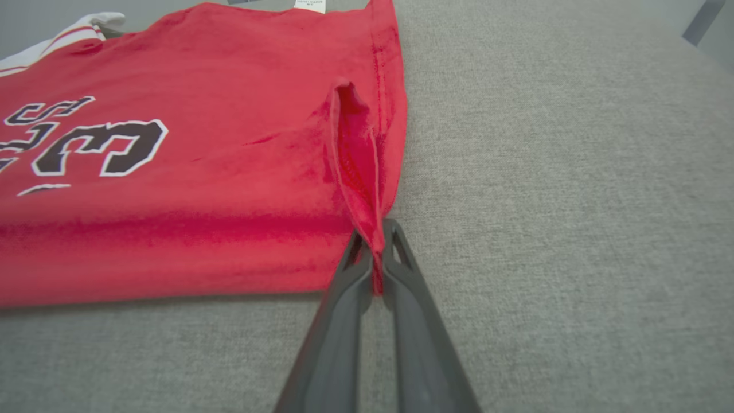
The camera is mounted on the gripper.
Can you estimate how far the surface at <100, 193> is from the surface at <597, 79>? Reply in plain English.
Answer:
About 11.1 inches apart.
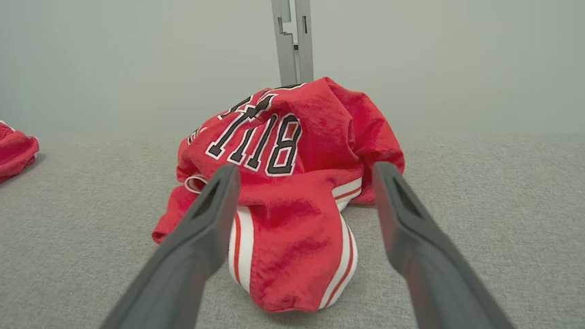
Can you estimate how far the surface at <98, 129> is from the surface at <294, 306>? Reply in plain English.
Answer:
About 37.4 inches apart.
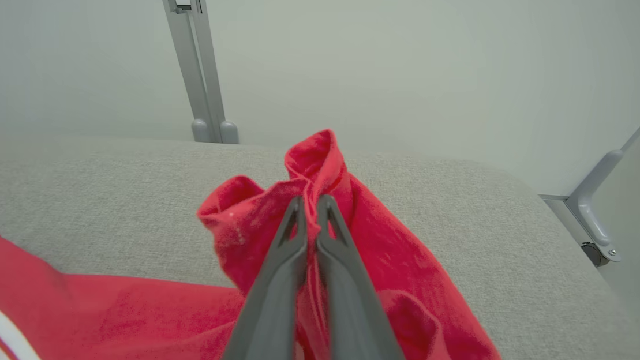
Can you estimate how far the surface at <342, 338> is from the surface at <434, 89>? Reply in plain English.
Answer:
About 25.4 inches apart.
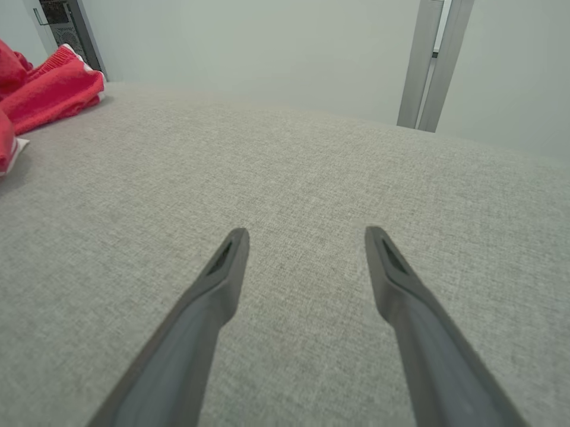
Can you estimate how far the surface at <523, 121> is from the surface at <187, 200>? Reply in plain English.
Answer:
About 22.2 inches apart.
